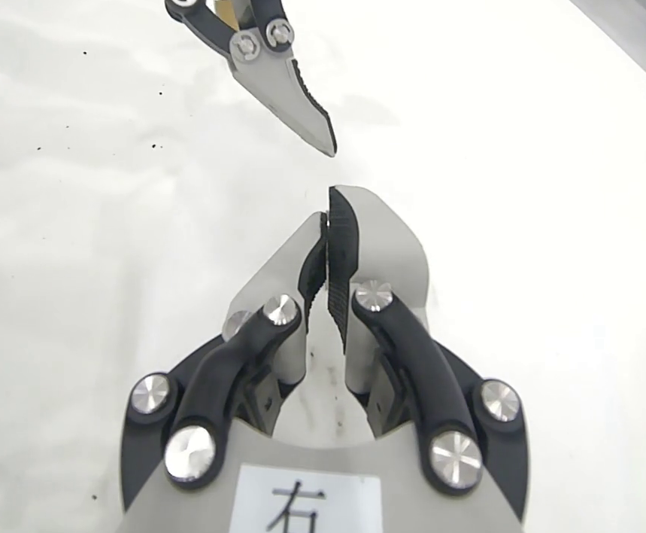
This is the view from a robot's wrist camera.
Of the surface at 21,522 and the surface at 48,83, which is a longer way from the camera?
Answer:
The surface at 48,83
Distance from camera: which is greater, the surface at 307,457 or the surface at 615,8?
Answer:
The surface at 615,8
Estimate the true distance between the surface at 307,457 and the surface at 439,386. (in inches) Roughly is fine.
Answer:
Approximately 1 inch
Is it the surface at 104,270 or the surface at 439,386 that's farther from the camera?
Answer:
The surface at 104,270
